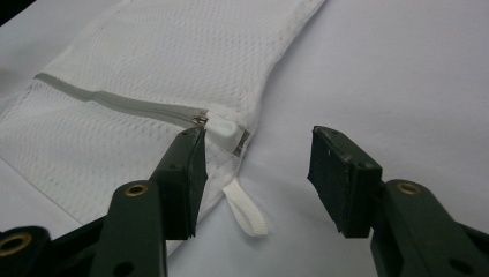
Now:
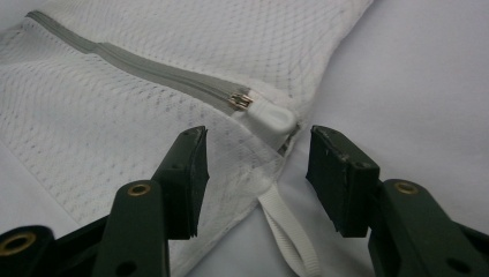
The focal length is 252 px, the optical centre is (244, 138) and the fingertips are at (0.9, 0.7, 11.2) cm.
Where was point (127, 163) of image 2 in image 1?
[125, 180]
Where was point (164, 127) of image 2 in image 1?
[149, 148]
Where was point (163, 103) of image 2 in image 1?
[146, 130]
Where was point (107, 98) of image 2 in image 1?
[105, 133]
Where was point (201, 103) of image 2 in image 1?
[174, 126]
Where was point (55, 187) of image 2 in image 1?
[72, 207]
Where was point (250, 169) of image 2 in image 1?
[215, 169]
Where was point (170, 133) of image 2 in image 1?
[154, 152]
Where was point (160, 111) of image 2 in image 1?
[145, 137]
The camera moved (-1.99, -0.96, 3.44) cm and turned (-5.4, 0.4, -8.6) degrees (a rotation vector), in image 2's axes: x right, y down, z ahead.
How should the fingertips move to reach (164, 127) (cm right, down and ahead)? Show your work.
Match in image 1: (149, 148)
Lens distortion: small, but the point shifts too little to triangulate reliably
Depth: about 11.6 cm
Right of the camera = (x - centre x) * depth / focal length = (164 - 244) * 11.6 / 252 = -3.7 cm
Down from the camera = (y - centre y) * depth / focal length = (127 - 138) * 11.6 / 252 = -0.5 cm
Offset = (right, down, depth) - fingertips = (-3.7, -0.5, 11.6) - (0.9, 0.7, 11.2) = (-4.6, -1.2, 0.4) cm
Between the fingers? maybe
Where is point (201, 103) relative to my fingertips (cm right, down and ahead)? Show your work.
Match in image 1: (174, 126)
Lens distortion: small
With the camera's turn undone = (174, 126) rotated by (5.4, -0.4, 8.6) degrees = (176, 91)
Shift in x = 176 - 201 = -25 px
Pixels from centre = 176 - 244 = -68 px
Depth = (focal length * move right - pixels from centre * move ahead) / shift = (252 * (-1.99) - (-68) * 3.44) / (-25) = (-501.48 - (-233.92)) / (-25) = -267.56 / (-25) = 10.7 cm
Right of the camera = (x - centre x) * depth / focal length = (201 - 244) * 10.7 / 252 = -1.8 cm
Down from the camera = (y - centre y) * depth / focal length = (103 - 138) * 10.7 / 252 = -1.5 cm
Offset = (right, down, depth) - fingertips = (-1.8, -1.5, 10.7) - (0.9, 0.7, 11.2) = (-2.7, -2.2, -0.5) cm
Between the fingers? no
